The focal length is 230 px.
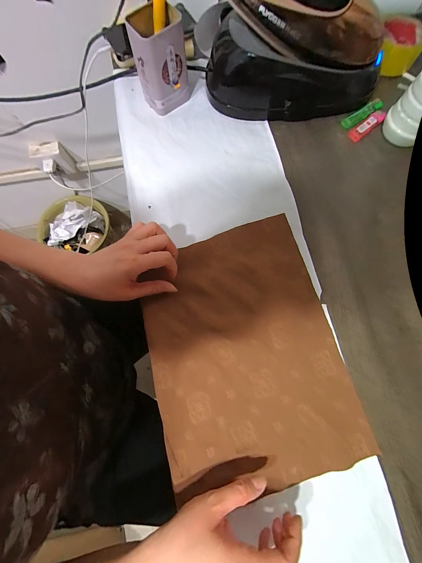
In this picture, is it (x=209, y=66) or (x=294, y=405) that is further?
(x=209, y=66)

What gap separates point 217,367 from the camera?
0.319 m

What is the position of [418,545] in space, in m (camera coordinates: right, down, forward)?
(0.245, 0.312, 0.277)

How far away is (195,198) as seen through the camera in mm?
382

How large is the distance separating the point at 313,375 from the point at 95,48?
642mm

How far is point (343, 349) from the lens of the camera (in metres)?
0.330

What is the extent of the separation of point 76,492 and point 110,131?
2.591 feet

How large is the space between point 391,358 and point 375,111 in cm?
42.3

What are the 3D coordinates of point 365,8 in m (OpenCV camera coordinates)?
(0.228, -0.402, 0.345)

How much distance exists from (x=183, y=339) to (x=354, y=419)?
0.813ft

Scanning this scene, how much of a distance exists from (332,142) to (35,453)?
57.4 cm

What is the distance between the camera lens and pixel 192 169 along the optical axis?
394 millimetres

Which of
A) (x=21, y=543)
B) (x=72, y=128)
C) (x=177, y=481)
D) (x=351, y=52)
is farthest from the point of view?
(x=72, y=128)

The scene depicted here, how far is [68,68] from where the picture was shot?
0.503 meters

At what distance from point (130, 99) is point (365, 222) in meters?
0.465

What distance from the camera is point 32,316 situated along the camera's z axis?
224 mm

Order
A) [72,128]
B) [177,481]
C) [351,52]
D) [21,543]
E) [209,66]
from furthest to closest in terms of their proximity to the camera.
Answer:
[72,128] > [209,66] > [351,52] > [177,481] > [21,543]

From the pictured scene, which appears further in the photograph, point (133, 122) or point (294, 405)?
point (133, 122)

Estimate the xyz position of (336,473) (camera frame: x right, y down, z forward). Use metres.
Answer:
(0.156, 0.239, 0.291)

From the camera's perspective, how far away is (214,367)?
12.54 inches

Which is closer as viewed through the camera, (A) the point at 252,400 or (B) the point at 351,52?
(A) the point at 252,400

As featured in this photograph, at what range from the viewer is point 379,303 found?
350mm

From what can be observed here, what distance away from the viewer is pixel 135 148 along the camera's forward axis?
0.408 metres
